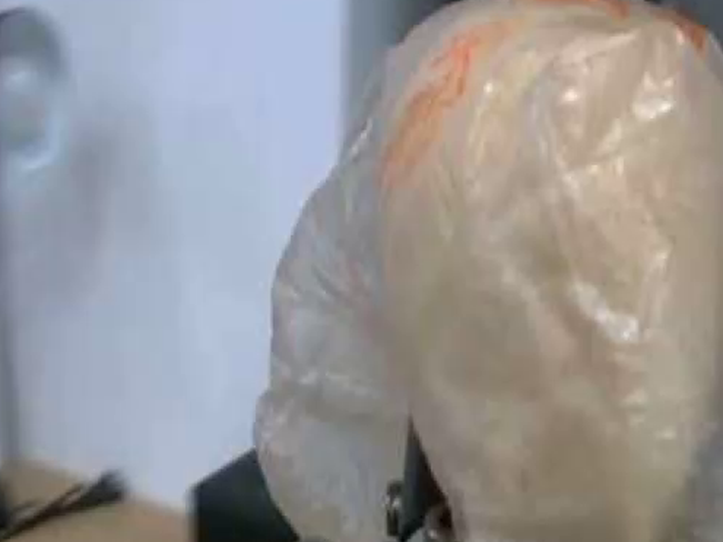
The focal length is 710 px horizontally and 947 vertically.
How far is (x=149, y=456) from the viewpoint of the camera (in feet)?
3.19

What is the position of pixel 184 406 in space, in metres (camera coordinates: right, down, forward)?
(-0.219, 0.130, 0.930)

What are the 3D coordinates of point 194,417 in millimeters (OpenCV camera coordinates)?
(-206, 140, 925)

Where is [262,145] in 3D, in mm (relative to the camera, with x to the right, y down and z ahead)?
(-107, -103, 828)

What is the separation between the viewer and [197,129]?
86.7 cm

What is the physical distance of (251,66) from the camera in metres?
0.82

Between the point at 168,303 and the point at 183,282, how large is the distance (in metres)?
0.03

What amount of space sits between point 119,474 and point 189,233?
0.29 metres

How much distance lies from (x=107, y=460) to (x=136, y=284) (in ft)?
0.67

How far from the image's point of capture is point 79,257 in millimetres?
984

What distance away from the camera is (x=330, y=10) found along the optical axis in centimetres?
76.3

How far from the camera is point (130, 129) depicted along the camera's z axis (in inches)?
36.07

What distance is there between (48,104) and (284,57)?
246 millimetres

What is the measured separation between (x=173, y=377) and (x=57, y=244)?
211 mm

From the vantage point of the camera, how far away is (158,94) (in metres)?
0.89

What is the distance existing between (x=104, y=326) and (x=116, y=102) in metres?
0.22

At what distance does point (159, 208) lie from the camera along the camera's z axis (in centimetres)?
90.9

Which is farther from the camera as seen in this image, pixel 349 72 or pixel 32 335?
pixel 32 335

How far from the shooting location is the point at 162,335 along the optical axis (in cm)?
93.3
